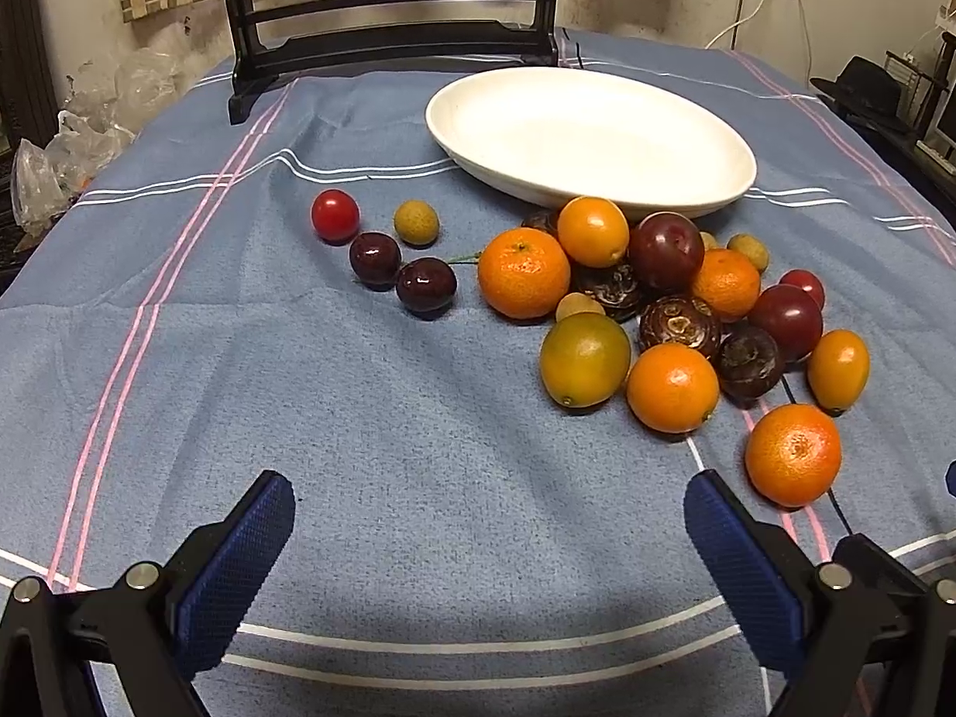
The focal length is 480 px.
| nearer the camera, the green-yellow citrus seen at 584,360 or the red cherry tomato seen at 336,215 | green-yellow citrus |
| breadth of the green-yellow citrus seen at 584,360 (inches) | 1.5 |
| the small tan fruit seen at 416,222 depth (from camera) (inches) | 10.2 |
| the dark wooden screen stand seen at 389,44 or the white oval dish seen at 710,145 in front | white oval dish |
